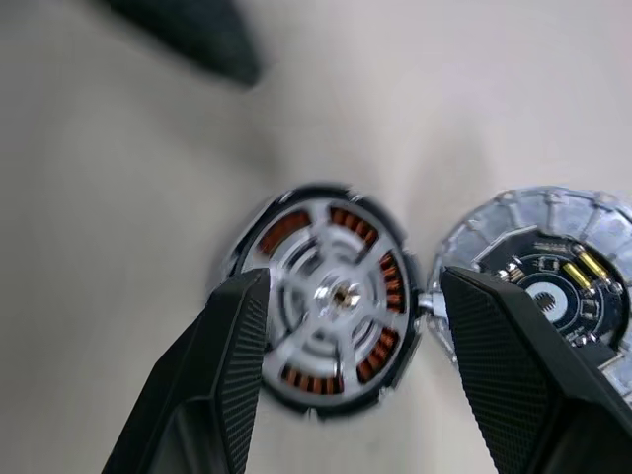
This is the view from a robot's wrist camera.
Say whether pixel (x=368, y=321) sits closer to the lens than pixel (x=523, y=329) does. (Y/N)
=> N
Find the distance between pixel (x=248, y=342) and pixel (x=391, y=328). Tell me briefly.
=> Somewhere around 8.8 centimetres.
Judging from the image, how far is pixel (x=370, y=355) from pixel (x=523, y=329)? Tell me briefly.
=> Best guess: 8.5 centimetres.
